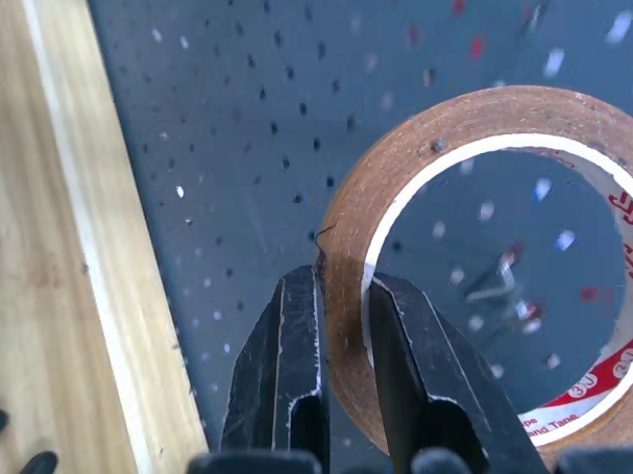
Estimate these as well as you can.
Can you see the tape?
Yes
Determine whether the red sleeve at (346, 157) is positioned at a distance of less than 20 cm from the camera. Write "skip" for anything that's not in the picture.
skip
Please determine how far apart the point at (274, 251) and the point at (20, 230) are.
About 16.0 cm
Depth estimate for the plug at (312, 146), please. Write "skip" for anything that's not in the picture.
skip
